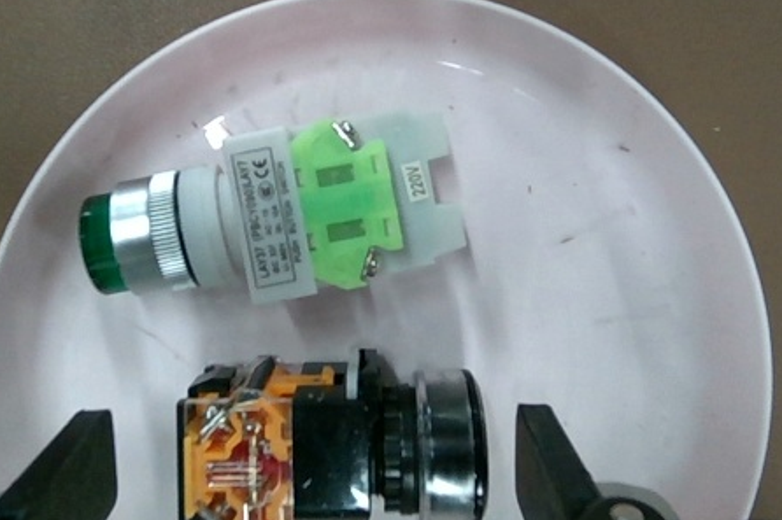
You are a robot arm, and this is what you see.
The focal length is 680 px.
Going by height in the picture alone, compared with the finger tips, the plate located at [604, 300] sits higher.
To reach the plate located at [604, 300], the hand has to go right.
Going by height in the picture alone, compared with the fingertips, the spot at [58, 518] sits lower.
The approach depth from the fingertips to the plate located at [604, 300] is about 0.013 m.
